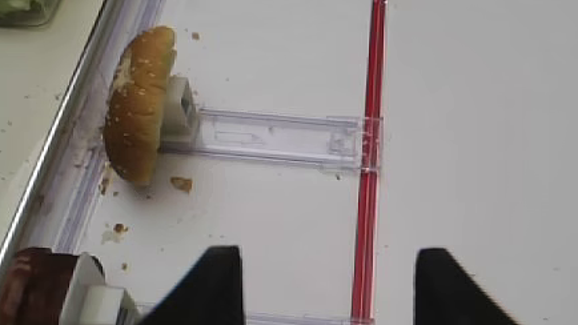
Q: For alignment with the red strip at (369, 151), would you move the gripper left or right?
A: right
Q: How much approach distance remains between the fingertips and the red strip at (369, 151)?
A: roughly 10.7 inches
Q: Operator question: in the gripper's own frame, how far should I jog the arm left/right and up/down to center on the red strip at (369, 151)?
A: right: 1.0 inches / down: 3.7 inches
